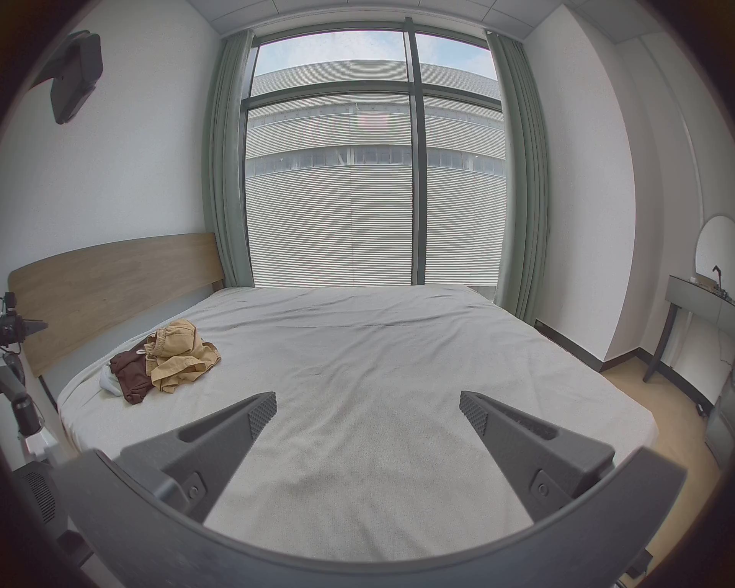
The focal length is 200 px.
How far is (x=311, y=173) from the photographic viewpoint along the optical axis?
1.383m

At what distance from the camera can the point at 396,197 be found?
146.0cm

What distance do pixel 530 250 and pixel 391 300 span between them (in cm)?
123.4

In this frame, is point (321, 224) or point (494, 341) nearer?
point (494, 341)

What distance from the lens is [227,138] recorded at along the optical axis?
1075 millimetres

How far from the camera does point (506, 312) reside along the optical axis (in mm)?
937

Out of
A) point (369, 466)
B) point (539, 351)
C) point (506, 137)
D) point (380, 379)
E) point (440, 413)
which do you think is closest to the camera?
point (369, 466)

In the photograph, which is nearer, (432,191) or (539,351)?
(539,351)

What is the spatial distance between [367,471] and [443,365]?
0.380 m

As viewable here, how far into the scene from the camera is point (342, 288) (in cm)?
142.8

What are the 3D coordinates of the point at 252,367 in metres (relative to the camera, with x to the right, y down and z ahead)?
(-0.365, 0.232, 0.555)

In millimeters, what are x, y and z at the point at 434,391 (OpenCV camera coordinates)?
(169, 245, 457)

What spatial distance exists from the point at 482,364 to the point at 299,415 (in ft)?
1.744

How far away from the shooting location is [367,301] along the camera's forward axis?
116.2 cm

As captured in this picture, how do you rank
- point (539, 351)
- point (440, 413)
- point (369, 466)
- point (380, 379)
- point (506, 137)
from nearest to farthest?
point (369, 466) < point (440, 413) < point (380, 379) < point (539, 351) < point (506, 137)

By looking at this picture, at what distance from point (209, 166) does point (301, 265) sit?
3.773ft

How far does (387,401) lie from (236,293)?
4.538 feet

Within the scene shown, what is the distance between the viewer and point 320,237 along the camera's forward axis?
1.525 meters

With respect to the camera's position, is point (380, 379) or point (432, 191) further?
point (432, 191)

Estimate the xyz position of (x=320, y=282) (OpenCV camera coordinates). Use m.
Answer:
(-0.383, -0.100, 1.615)

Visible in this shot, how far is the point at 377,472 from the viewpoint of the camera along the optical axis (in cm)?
27.1

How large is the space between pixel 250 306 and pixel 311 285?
2.042 feet

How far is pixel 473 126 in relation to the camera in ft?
3.896
